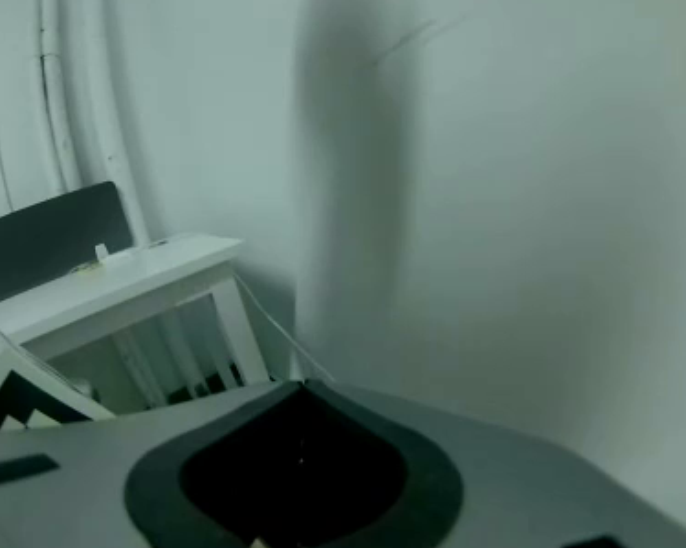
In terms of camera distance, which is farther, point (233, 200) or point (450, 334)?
point (233, 200)

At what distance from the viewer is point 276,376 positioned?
105.8 centimetres

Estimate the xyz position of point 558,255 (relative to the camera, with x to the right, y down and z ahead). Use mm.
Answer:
(219, -15, 250)

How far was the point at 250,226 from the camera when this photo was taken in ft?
2.306

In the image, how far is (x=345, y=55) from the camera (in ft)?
1.021

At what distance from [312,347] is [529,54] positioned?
715 mm

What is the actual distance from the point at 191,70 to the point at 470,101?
30.88 inches

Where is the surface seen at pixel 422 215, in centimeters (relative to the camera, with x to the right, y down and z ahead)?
(10.3, -7.4, 34.8)

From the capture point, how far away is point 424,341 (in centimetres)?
43.7

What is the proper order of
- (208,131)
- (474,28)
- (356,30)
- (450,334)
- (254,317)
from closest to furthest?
(474,28)
(356,30)
(450,334)
(208,131)
(254,317)

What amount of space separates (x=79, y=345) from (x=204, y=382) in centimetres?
81.4

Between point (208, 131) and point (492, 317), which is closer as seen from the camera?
point (492, 317)

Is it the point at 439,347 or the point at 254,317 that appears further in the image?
the point at 254,317

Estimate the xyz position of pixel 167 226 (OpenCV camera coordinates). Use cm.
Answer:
(-69.2, -18.2, 96.0)

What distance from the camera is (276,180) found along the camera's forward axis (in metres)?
0.543

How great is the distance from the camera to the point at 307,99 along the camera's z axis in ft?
1.286

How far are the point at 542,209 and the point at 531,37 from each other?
16.1 centimetres

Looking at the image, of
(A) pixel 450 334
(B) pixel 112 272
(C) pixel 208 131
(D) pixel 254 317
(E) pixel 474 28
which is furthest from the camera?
(D) pixel 254 317

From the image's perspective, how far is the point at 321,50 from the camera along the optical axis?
330 millimetres

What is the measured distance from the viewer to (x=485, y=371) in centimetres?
37.5

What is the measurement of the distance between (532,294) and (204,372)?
3.918 ft

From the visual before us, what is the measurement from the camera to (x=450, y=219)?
32.4 cm

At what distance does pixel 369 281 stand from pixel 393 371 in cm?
19.0
